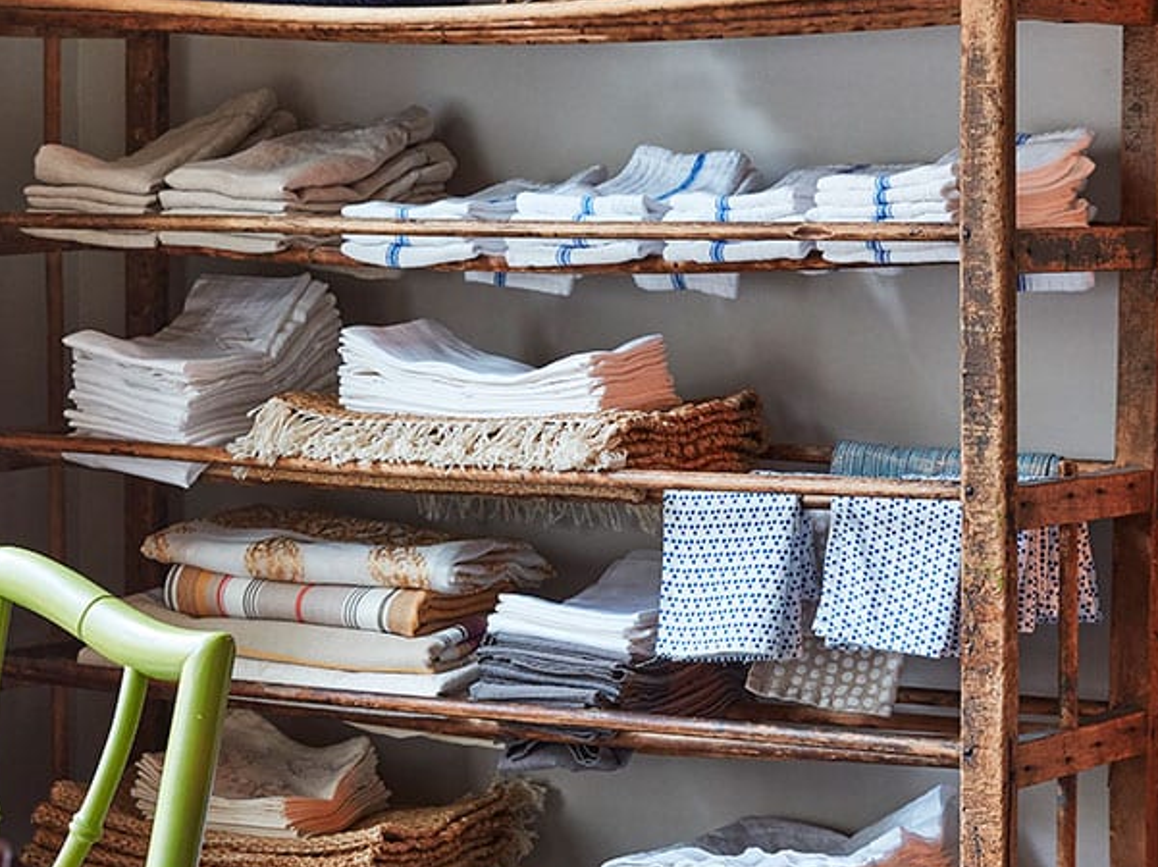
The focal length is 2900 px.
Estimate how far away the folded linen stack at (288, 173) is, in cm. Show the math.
Endpoints: (165, 214), (433, 122)
Real span ≈ 27.3 cm
Span in pixels = √((433 − 165)² + (214 − 122)²) = 283 px
Distance from the camera = focal length × real span / span in pixels = 2900 × 27.3 / 283 = 279.8 cm
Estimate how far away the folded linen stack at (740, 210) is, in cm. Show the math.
Endpoints: (664, 219), (812, 208)
Real span ≈ 12.8 cm
Span in pixels = √((812 − 664)² + (219 − 208)²) = 148 px
Distance from the camera = focal length × real span / span in pixels = 2900 × 12.8 / 148 = 250.8 cm
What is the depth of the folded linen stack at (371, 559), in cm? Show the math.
Endpoints: (148, 535), (550, 569)
Real span ≈ 38.9 cm
Span in pixels = √((550 − 148)² + (569 − 535)²) = 403 px
Distance from the camera = focal length × real span / span in pixels = 2900 × 38.9 / 403 = 279.9 cm
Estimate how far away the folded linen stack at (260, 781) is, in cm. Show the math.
Endpoints: (137, 766), (387, 792)
Real span ≈ 24.8 cm
Span in pixels = √((387 − 137)² + (792 − 766)²) = 251 px
Distance from the camera = focal length × real span / span in pixels = 2900 × 24.8 / 251 = 286.5 cm
